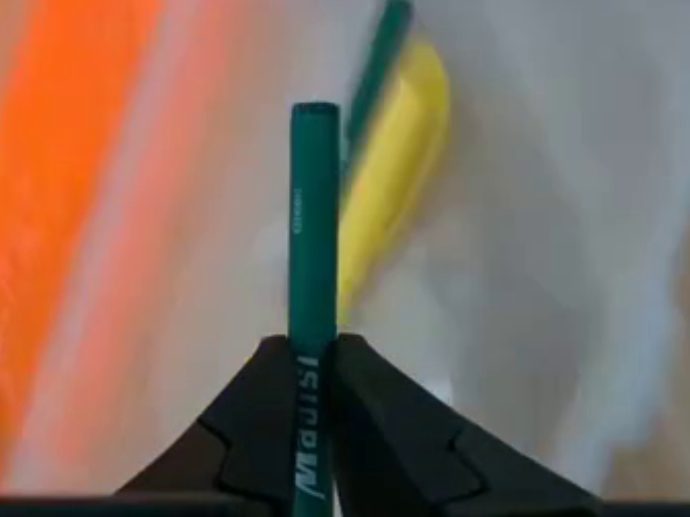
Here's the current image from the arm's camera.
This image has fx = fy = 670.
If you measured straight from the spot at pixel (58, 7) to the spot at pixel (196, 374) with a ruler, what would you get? 15.9cm
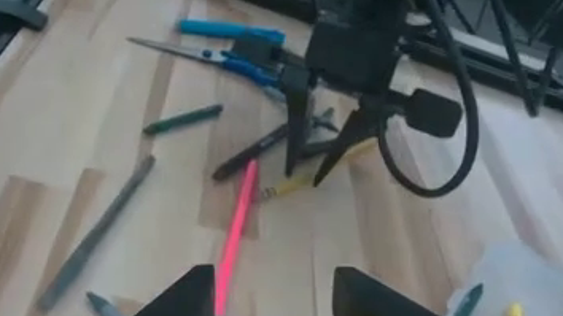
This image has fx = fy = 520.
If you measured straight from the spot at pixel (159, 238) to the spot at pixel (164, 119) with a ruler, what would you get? 12.3cm
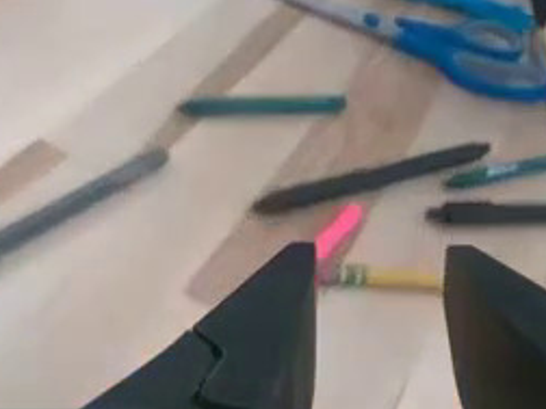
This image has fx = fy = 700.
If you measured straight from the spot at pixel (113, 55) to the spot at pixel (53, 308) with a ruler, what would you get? 14.0cm
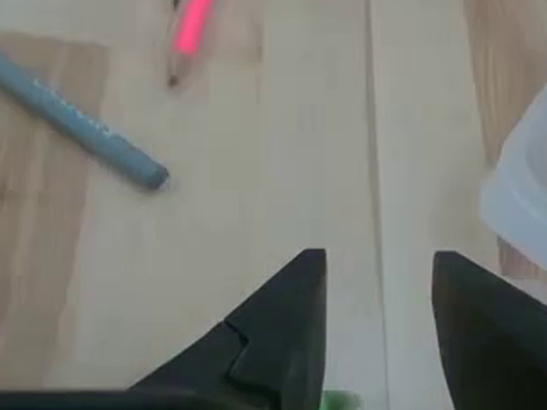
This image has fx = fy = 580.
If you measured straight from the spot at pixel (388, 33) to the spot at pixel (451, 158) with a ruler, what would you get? 6.0cm
